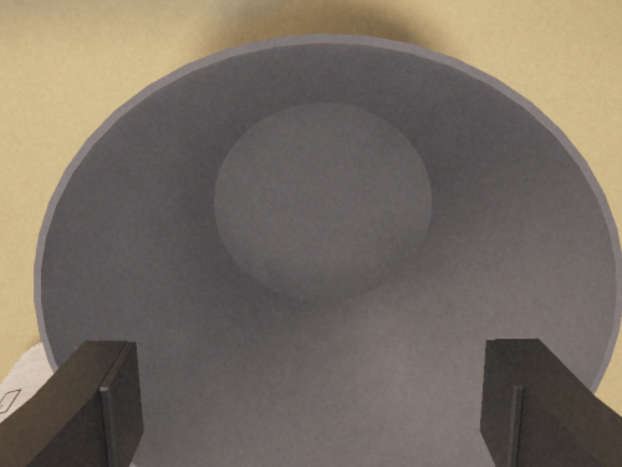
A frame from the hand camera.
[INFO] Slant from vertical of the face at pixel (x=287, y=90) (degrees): 30°
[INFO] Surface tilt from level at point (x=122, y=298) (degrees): 69°
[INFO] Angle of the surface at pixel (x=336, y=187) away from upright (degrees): 90°
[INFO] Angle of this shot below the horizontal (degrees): 63°
